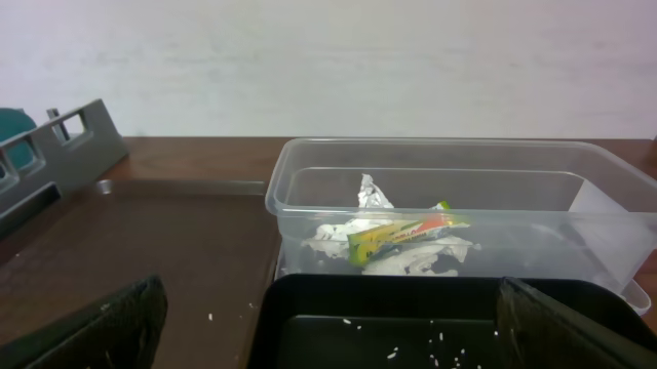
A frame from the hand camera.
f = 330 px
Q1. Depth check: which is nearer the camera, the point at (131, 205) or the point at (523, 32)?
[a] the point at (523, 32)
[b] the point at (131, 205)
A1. [b] the point at (131, 205)

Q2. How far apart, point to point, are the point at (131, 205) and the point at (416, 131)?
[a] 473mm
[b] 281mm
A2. [a] 473mm

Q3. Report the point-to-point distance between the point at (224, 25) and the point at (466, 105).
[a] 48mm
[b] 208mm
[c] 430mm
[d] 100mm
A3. [c] 430mm

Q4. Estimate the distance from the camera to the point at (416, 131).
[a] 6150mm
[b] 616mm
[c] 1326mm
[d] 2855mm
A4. [b] 616mm

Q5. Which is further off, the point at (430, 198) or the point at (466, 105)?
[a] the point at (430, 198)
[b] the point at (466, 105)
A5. [b] the point at (466, 105)

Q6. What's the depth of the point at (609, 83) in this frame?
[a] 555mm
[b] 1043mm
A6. [a] 555mm

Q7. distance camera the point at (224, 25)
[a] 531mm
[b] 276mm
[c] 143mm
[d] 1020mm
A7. [a] 531mm

